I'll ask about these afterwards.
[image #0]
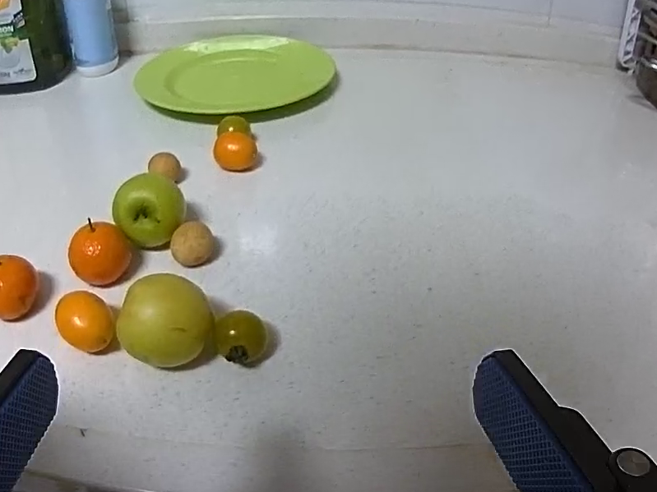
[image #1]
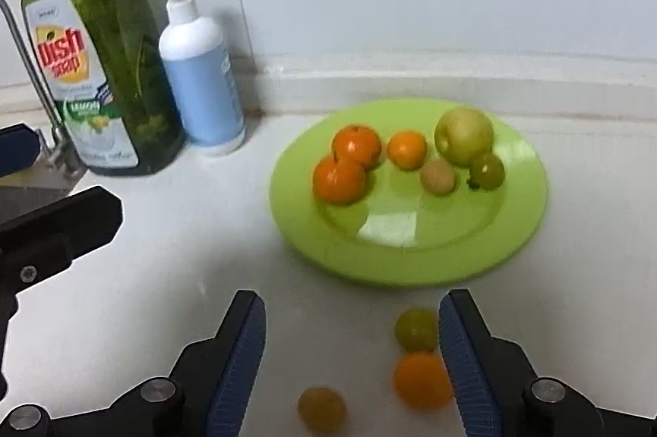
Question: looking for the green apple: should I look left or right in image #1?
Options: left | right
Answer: right

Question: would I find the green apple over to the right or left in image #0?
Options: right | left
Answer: left

